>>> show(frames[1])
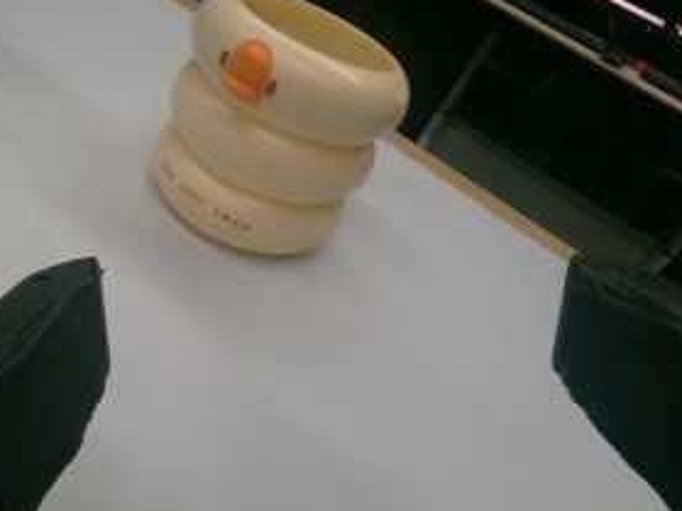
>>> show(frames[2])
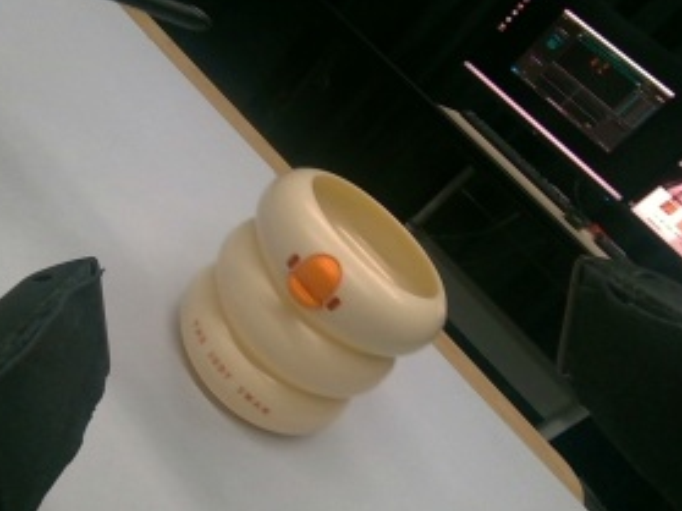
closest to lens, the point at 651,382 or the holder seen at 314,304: The point at 651,382.
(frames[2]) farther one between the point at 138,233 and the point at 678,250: The point at 678,250.
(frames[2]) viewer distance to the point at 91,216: 27.2 centimeters.
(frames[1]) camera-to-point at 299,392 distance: 20.9 centimeters.
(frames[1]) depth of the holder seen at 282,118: 20.8 centimeters.
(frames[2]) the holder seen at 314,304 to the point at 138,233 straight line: 13.8 centimeters.
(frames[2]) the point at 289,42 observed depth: 157.3 centimeters.
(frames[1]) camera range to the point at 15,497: 6.1 centimeters.
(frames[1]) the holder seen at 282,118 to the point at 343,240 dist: 11.3 centimeters.
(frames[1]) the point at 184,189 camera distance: 23.3 centimeters.
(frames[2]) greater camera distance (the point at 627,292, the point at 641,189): The point at 641,189.
